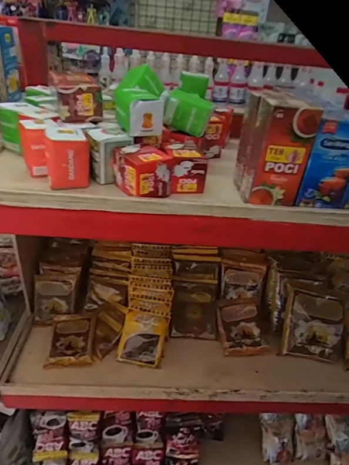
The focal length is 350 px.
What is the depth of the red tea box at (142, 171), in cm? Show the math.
Edge pixels: (113, 169), (172, 169)
True span ~ 8.4 cm
Apparent span = 172 - 113 = 59 px
Distance from the camera = focal length * true span / apparent span = 350 * 8.4 / 59 = 49.8 cm
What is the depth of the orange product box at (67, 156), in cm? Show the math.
Edge pixels: (66, 126), (66, 189)
True span ~ 9.1 cm
Apparent span = 189 - 126 = 63 px
Distance from the camera = focal length * true span / apparent span = 350 * 9.1 / 63 = 50.6 cm
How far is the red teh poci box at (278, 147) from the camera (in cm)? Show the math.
Edge pixels: (289, 94), (259, 205)
True span ~ 15.9 cm
Apparent span = sqrt((289 - 259)**2 + (205 - 94)**2) = 115 px
Distance from the camera = focal length * true span / apparent span = 350 * 15.9 / 115 = 48.4 cm
